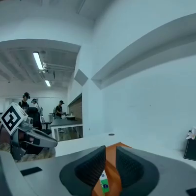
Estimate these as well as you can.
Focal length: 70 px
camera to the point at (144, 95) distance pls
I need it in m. 0.530 m
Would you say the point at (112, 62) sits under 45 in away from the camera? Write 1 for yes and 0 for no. 1
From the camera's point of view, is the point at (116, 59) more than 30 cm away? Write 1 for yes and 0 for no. 1
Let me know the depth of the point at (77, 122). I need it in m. 1.877 m
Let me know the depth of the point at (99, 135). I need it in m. 0.740 m
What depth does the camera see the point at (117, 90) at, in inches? 33.3 in
